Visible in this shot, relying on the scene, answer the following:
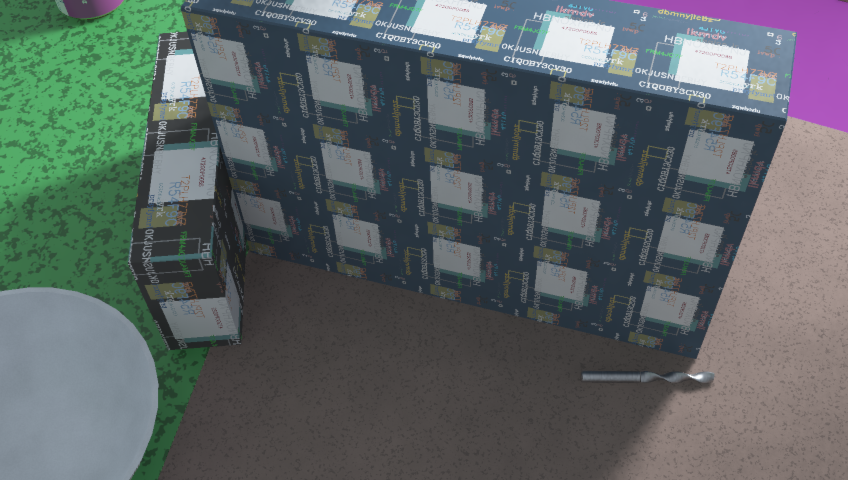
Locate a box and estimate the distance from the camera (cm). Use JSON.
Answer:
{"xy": [186, 212], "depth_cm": 50.5}

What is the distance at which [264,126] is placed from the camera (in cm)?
49.6

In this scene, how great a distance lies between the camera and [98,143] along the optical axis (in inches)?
25.82

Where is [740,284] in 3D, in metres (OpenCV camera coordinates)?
(0.186, 0.026, 0.572)

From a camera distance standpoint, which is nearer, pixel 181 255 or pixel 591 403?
pixel 181 255

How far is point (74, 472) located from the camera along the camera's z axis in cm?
50.7

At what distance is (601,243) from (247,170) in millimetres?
194

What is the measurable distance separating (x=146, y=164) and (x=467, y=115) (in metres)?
0.189

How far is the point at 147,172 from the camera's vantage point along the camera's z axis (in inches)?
20.58

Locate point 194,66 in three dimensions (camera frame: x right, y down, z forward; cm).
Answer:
(-13.5, -10.2, 57.3)

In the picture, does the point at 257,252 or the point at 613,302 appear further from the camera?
the point at 257,252

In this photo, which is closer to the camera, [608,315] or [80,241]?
[608,315]

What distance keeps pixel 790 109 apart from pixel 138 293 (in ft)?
4.614

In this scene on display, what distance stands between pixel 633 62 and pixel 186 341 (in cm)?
29.3

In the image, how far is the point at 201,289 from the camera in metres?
0.510

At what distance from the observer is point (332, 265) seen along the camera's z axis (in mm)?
579

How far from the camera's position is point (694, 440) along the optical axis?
51.3 cm

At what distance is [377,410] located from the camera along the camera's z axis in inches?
20.83
